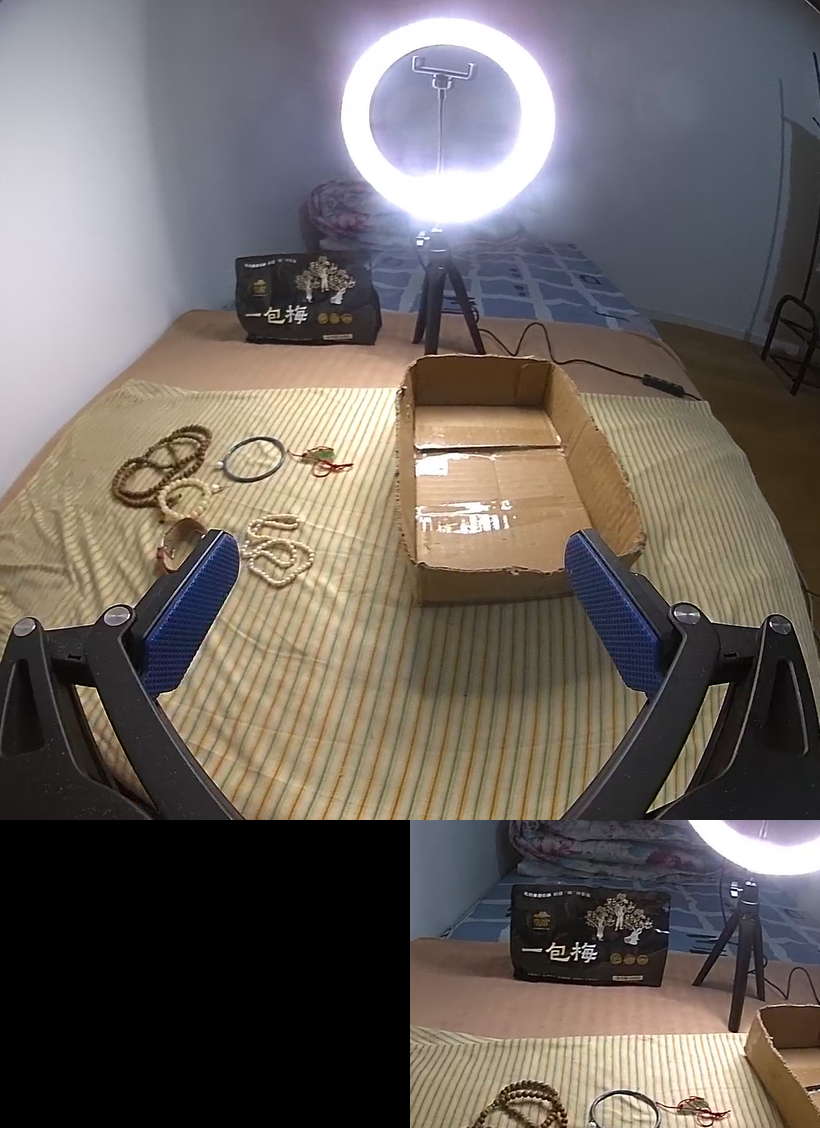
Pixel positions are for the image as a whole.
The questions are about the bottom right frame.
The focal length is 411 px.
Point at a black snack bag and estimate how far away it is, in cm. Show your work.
Pixel: (588, 942)
Edge pixels: (510, 930), (669, 939)
Apparent size = √((669 - 510)² + (939 - 930)²) = 159 px
True size ≈ 23.5 cm
Depth = focal length · true size / apparent size = 411 · 23.5 / 159 = 60.7 cm
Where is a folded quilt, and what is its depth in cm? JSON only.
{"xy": [598, 831], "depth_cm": 114.4}
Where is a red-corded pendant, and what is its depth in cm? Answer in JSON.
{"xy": [696, 1107], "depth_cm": 39.7}
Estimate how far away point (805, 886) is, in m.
1.592
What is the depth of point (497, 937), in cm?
82.1
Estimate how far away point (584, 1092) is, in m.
0.425
